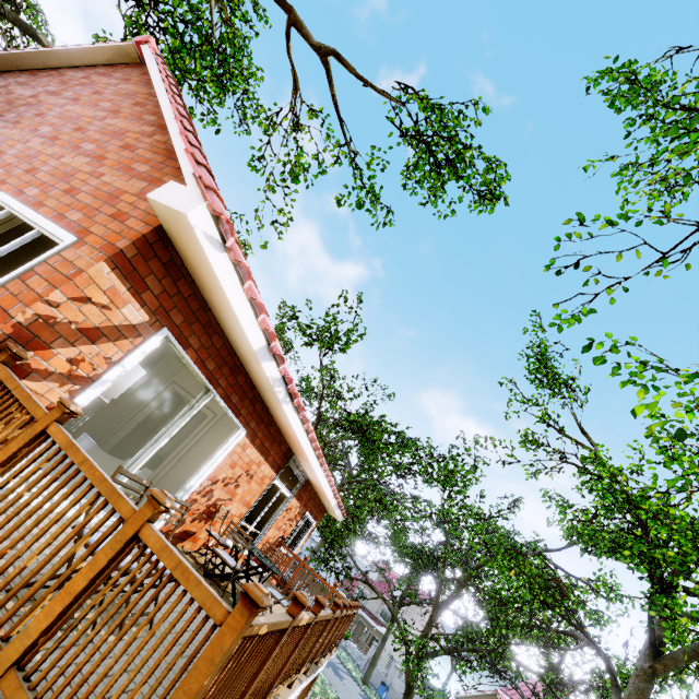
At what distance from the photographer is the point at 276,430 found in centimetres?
742

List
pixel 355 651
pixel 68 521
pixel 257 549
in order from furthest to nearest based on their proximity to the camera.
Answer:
pixel 355 651, pixel 257 549, pixel 68 521

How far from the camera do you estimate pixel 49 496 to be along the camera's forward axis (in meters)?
2.13

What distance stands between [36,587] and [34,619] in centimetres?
17

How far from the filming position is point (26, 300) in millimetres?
2934

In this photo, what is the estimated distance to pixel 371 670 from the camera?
29828 mm

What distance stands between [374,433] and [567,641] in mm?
12185

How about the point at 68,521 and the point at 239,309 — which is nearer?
the point at 68,521

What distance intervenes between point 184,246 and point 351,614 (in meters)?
8.85

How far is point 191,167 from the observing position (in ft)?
11.4

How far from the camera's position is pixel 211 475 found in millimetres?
6148

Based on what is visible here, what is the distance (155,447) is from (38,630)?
3229 mm

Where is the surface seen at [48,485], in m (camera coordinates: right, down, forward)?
(-1.87, 0.85, 2.18)

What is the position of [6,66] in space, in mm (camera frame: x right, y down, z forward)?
(-7106, -5863, 7230)

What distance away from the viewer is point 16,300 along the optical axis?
9.66 feet

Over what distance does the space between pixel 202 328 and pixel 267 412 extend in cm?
271

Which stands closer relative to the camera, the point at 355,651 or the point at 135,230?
the point at 135,230

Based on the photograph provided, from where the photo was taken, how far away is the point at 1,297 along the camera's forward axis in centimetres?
298

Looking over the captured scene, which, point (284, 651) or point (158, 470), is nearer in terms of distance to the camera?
point (284, 651)

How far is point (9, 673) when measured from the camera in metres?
1.63

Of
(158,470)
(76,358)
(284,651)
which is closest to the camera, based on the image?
(284,651)

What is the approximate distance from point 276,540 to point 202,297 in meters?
8.90

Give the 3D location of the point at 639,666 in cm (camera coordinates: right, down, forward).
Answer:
(701, 767, 845)
